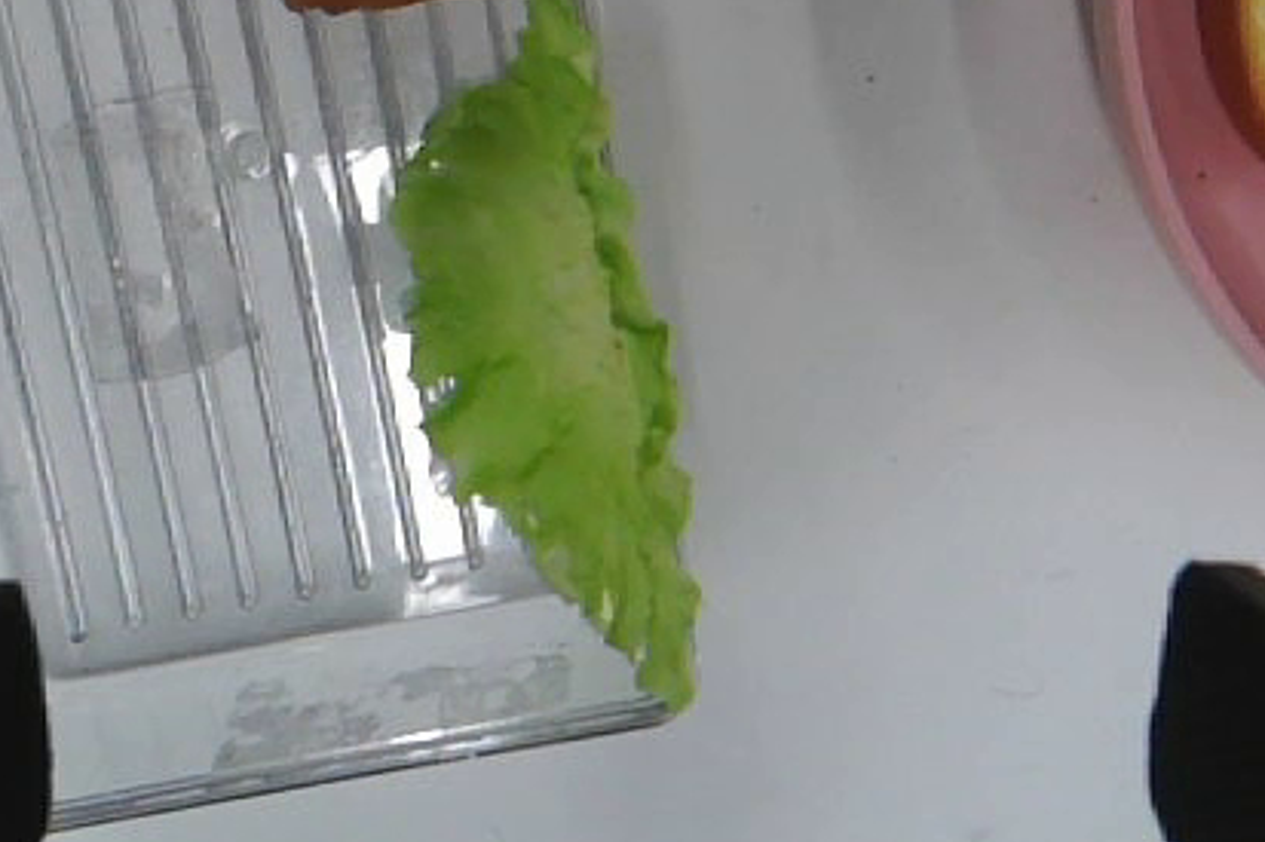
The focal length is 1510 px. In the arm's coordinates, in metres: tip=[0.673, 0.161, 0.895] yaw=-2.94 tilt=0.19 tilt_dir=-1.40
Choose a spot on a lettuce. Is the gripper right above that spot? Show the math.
Lettuce: at (537, 335)
Going straight down, the gripper lands at: (576, 319)
Error right in the picture: about -0.007 m
Error up in the picture: about -0.004 m
Picture right, in the arm's axes = (cos(yaw), sin(yaw)) = (cos(-2.94), sin(-2.94)) = (-0.980, -0.200)
Picture up, in the arm's axes = (-sin(yaw), cos(yaw)) = (0.200, -0.980)
Move = error right * picture right + error up * picture up = -0.007 * (-0.980, -0.200) + (-0.004) * (0.200, -0.980) = (0.006, 0.005) m
New position = tip + move = (0.673, 0.161) + (0.006, 0.005) = (0.679, 0.166) m
Distance to move = sqrt(0.006^2 + 0.005^2) = 0.008 m
Lined up (within 0.02 m)? 0.008 < 0.02, so yes
